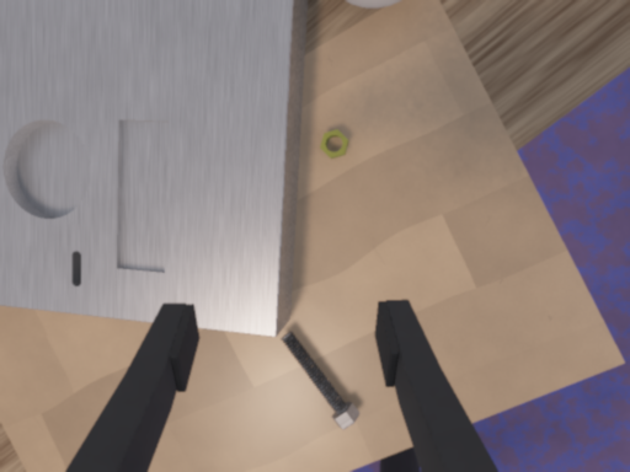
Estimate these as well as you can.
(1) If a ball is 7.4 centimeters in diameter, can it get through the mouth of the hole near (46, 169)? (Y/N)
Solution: N.
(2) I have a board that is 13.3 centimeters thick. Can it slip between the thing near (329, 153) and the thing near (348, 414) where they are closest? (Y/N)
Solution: N.
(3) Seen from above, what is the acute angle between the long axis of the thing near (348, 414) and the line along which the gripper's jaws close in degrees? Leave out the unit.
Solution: 53
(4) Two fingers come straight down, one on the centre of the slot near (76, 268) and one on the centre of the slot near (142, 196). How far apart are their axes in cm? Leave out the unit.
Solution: 5.3
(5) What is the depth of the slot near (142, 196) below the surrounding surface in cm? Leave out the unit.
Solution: 0.3
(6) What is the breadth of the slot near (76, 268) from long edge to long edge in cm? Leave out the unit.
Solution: 0.5
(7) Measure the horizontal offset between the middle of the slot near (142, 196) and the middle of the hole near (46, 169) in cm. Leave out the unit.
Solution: 5.4
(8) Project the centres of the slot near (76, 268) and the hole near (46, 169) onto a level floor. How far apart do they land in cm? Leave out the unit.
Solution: 5.2
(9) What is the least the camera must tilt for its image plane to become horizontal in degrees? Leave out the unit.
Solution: 11
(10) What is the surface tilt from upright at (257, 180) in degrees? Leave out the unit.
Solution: 90
